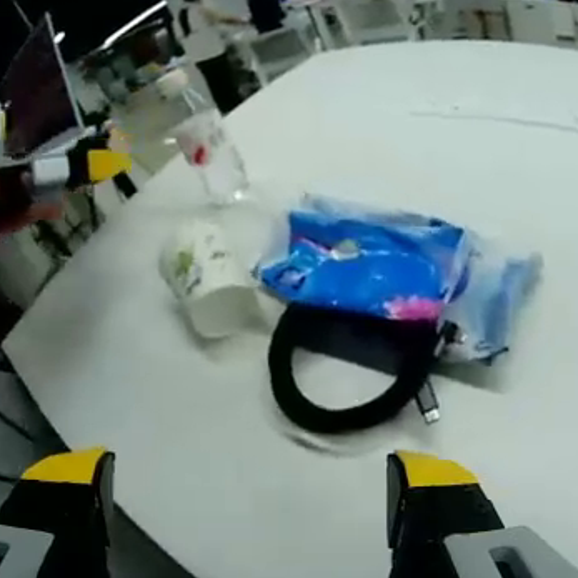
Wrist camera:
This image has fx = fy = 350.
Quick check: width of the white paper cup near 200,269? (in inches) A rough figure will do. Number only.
2

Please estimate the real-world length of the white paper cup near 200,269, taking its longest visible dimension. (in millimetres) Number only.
98

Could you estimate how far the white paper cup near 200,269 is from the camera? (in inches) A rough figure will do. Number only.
11

